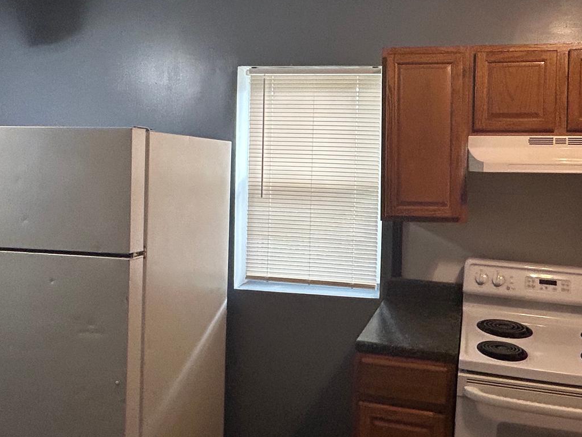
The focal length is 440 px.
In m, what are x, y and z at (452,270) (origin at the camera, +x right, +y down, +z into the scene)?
(0.80, 0.25, 2.03)

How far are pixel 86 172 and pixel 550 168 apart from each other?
5.52 feet

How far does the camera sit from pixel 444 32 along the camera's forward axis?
1923 millimetres

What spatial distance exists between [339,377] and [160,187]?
1.29 metres

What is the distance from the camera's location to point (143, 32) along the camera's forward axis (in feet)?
8.39

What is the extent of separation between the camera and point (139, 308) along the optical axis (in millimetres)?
1779

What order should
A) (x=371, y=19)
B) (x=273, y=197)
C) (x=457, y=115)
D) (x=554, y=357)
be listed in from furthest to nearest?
(x=273, y=197)
(x=371, y=19)
(x=457, y=115)
(x=554, y=357)

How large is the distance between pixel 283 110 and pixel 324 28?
481mm

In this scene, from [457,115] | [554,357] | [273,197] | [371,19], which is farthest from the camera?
[273,197]

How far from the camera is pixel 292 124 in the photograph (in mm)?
2367

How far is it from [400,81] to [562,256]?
1.11m

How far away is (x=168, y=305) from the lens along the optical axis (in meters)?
1.93

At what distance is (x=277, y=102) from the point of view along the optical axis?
7.80 feet

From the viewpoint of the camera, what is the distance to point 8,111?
9.65ft

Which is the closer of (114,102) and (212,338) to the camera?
(212,338)

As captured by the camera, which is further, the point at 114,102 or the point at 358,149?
the point at 114,102

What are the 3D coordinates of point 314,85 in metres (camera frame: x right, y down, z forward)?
(0.15, -0.71, 2.29)

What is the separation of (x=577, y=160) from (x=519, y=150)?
0.22 meters

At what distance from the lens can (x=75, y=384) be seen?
1.85 metres

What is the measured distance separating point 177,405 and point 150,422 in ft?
0.56

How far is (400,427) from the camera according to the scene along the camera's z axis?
1.59 m

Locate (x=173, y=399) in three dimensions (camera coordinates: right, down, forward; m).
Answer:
(-0.42, 0.72, 2.02)

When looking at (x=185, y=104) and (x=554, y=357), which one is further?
(x=185, y=104)
